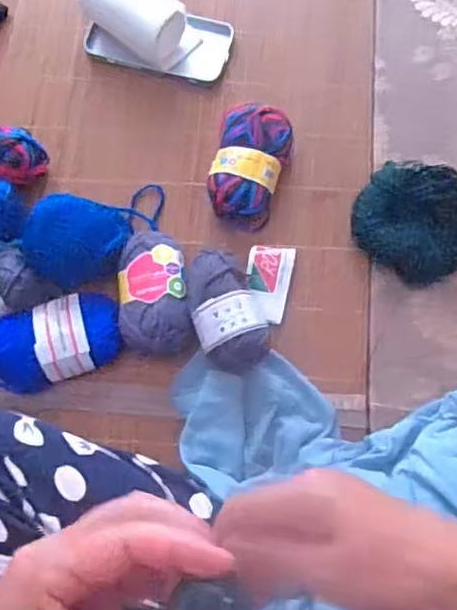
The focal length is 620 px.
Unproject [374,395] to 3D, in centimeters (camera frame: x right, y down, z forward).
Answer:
(12.7, 7.9, 54.1)

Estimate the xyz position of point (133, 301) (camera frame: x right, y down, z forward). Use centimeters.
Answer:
(-8.2, -0.4, 54.1)

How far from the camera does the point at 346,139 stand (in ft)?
1.994

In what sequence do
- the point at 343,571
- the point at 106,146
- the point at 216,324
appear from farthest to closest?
the point at 106,146 → the point at 216,324 → the point at 343,571

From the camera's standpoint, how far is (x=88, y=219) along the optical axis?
1.822 feet

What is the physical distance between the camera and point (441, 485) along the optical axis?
0.464 metres

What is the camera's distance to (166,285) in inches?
21.11

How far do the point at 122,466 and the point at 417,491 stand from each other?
0.219 m

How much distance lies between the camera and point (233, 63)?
0.638m

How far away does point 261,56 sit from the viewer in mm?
640

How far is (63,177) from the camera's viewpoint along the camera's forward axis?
615mm

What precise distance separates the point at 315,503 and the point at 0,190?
1.384ft

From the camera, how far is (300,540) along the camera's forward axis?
29.9 cm

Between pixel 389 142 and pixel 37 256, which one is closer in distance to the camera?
pixel 37 256

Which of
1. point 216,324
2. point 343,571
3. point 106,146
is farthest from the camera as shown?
point 106,146

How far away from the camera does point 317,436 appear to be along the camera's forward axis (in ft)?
1.731

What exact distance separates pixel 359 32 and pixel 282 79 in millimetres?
102

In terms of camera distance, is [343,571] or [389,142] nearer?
[343,571]

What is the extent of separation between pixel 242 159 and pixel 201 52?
155 mm

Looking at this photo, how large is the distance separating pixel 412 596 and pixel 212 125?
47.0 centimetres

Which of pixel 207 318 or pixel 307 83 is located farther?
pixel 307 83

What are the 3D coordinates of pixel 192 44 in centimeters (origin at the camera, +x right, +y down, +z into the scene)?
(-3.8, -27.7, 64.6)

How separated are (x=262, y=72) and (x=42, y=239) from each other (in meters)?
0.284
